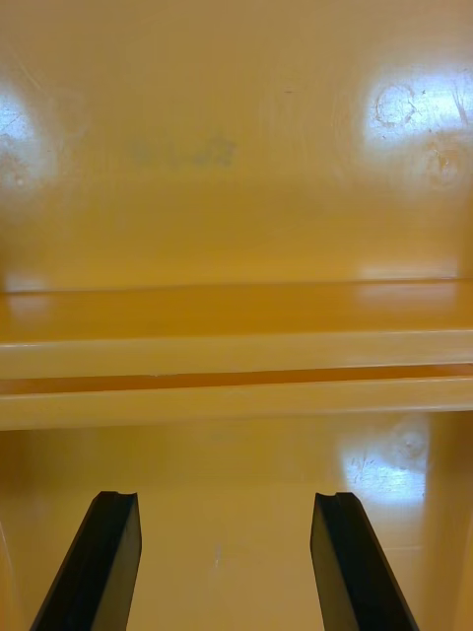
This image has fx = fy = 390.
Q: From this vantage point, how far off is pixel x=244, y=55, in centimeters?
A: Its depth is about 17.3 cm.
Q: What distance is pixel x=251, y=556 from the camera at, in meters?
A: Roughly 0.255 m.
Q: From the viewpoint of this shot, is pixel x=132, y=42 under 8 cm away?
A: no
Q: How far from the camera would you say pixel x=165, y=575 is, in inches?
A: Its depth is about 10.2 in.
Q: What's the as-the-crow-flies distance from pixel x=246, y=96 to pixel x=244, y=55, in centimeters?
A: That's roughly 1.7 cm.
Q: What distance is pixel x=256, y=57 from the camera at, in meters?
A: Close to 0.174 m.
